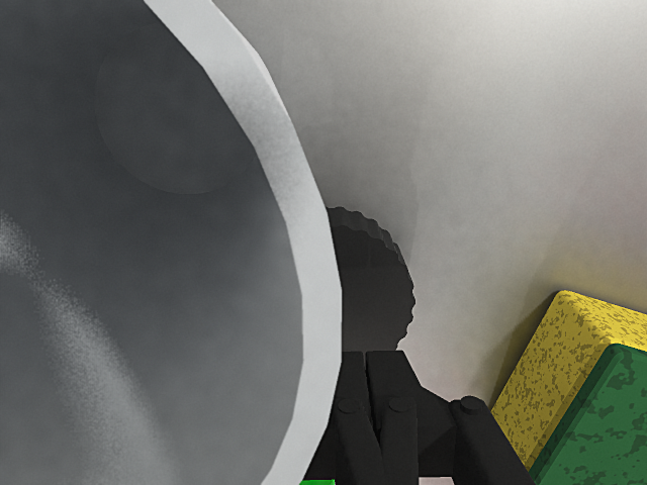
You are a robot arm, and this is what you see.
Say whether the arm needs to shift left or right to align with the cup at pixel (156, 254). left
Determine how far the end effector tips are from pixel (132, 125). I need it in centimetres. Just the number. 9.0
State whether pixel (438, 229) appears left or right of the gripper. right
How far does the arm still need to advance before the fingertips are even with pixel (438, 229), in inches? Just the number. 1.4
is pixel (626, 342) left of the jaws no
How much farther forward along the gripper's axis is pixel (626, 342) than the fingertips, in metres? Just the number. 0.006
